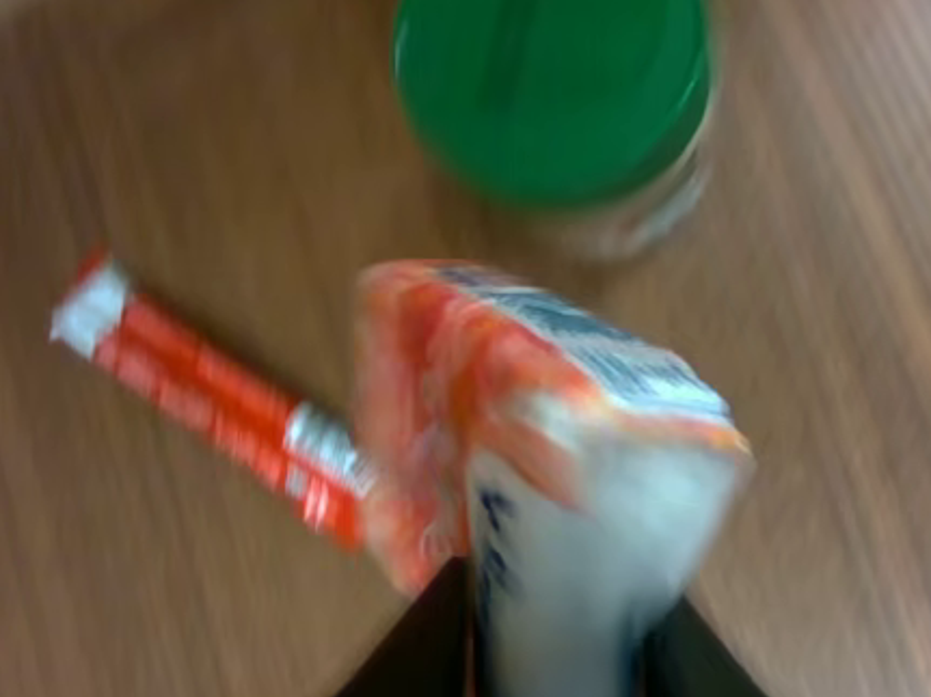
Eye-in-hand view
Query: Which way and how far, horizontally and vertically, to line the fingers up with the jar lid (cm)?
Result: Move the gripper 0.1 centimeters left and 6.7 centimeters up.
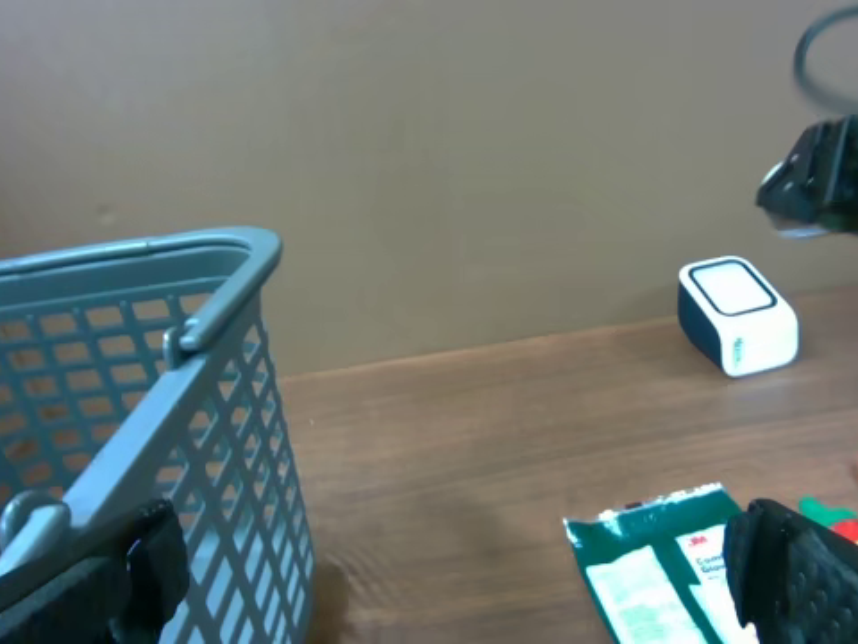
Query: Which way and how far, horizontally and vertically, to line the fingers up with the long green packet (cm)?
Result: Move the gripper 13.6 centimeters right and 26.8 centimeters down.
